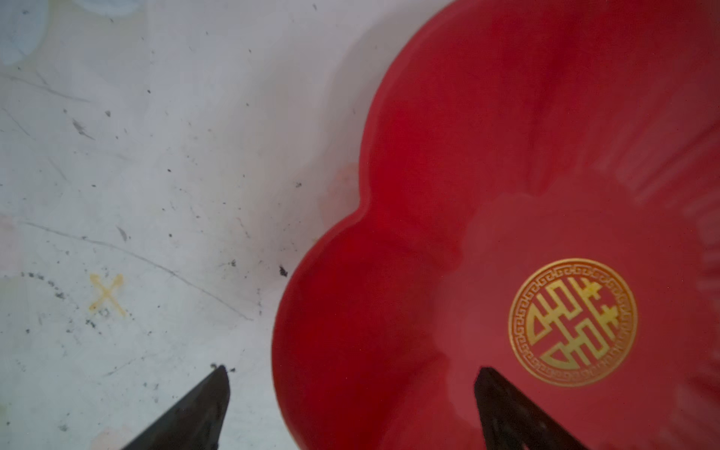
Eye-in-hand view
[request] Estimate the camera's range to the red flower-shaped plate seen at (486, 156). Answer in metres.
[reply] 0.111 metres.
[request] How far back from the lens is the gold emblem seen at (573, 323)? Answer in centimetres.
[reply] Estimated at 12.4 centimetres.
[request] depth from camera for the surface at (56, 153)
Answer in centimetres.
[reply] 13.0 centimetres from the camera.
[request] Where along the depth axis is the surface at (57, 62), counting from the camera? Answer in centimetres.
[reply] Estimated at 12.7 centimetres.
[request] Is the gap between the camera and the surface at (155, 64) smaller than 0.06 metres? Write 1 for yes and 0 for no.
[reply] 0
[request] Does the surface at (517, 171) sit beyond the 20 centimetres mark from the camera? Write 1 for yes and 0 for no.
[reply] 0
